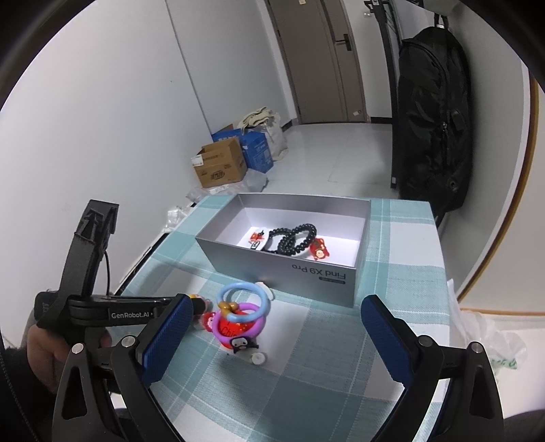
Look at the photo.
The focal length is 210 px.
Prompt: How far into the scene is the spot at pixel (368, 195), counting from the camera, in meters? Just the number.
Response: 1.016

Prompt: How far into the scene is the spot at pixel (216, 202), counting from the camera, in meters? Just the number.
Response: 0.423

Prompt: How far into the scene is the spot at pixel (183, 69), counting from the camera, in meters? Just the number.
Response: 0.909

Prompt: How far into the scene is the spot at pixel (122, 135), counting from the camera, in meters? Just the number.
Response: 0.731

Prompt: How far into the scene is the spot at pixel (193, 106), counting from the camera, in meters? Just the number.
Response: 1.082

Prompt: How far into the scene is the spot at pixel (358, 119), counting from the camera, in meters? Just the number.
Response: 2.032

